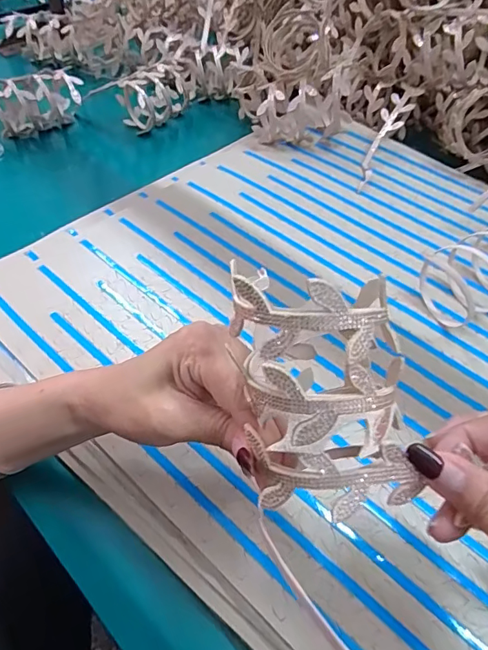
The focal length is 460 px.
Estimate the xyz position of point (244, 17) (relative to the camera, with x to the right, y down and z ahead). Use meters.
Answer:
(0.000, -0.451, 0.673)

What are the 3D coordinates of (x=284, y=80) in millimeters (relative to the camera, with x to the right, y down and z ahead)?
(46, -281, 528)

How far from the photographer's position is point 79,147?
660 mm

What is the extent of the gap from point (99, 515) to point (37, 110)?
0.527 metres

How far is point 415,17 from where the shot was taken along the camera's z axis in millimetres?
552

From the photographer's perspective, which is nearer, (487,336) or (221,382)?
(221,382)

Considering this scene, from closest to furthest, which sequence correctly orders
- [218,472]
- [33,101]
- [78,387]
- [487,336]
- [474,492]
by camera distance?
1. [474,492]
2. [78,387]
3. [218,472]
4. [487,336]
5. [33,101]

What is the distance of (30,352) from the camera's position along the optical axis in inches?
14.60

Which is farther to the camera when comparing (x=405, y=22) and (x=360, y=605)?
(x=405, y=22)

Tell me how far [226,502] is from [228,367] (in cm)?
11.9

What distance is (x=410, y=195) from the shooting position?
0.498 meters

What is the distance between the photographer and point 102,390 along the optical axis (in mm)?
243

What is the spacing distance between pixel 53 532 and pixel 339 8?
667mm

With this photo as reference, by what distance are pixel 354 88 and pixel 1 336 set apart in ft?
1.655

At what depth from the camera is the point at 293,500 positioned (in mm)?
290

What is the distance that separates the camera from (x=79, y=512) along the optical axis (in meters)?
0.323

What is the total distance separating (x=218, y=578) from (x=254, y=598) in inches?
0.94

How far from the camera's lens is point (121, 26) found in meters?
0.672

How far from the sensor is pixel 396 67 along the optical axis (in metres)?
0.558

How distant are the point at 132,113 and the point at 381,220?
0.388 m

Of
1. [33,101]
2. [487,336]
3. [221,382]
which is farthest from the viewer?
[33,101]

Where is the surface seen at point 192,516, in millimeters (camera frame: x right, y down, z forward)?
(-33, 121, 291)

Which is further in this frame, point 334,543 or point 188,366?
point 334,543
